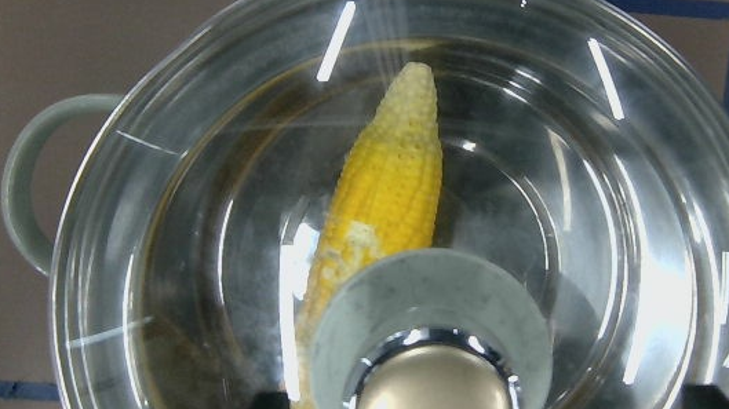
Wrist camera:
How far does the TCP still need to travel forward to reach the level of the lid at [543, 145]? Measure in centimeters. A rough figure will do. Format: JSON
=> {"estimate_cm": 14}
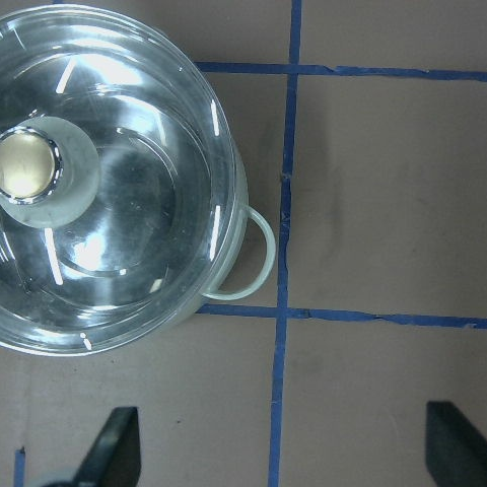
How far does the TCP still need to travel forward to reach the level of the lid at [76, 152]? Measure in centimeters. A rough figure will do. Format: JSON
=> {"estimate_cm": 14}
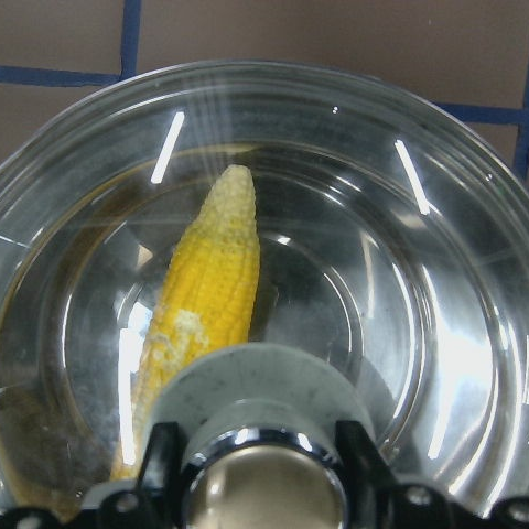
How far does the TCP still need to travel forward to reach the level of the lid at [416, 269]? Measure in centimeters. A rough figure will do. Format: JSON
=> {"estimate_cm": 8}
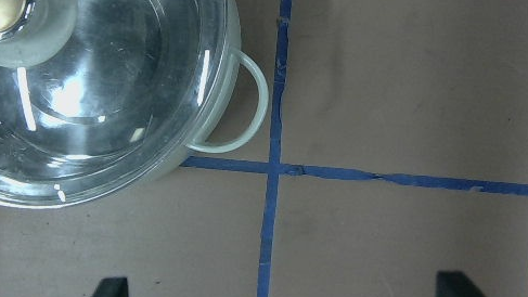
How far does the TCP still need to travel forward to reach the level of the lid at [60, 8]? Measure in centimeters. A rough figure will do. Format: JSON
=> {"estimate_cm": 13}
